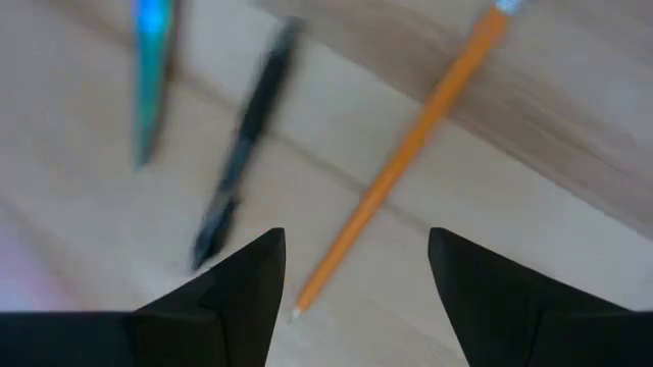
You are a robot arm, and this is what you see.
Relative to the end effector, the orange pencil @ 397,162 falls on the right.
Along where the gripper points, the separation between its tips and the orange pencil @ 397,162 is 37 millimetres.
